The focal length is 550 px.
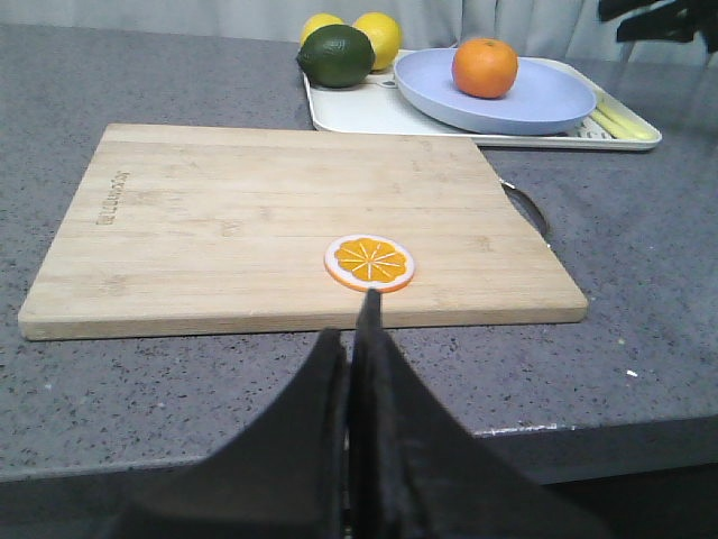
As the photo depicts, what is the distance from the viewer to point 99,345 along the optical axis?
0.30 meters

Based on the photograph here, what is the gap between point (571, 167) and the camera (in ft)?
1.78

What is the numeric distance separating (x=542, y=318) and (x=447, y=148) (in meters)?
0.21

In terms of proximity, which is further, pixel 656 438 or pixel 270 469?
pixel 656 438

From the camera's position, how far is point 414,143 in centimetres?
51.0

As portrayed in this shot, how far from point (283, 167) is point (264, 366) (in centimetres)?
19.5

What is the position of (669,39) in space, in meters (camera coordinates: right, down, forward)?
(0.317, -0.210, 0.569)

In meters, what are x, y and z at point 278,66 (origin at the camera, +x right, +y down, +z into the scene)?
(-0.101, -0.222, 0.689)

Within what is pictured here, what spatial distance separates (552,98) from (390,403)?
640 millimetres

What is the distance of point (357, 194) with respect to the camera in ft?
1.39

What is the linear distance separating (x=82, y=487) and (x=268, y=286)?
0.441ft

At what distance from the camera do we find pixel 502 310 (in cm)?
33.7

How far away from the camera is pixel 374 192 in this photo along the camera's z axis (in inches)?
16.87

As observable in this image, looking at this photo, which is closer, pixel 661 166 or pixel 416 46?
pixel 661 166

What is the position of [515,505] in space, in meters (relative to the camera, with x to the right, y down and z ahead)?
(0.017, 0.029, 0.061)

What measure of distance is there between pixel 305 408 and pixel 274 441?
1.2 centimetres

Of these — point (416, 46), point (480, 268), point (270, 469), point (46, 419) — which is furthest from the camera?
point (416, 46)

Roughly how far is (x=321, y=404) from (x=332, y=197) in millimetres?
336

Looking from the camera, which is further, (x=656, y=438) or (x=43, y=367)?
(x=656, y=438)

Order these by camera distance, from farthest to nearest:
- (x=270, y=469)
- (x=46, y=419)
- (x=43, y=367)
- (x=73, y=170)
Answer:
1. (x=73, y=170)
2. (x=43, y=367)
3. (x=46, y=419)
4. (x=270, y=469)

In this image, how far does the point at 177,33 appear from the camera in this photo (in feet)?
2.45

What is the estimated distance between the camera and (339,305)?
1.049 feet

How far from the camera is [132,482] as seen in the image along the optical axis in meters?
0.25
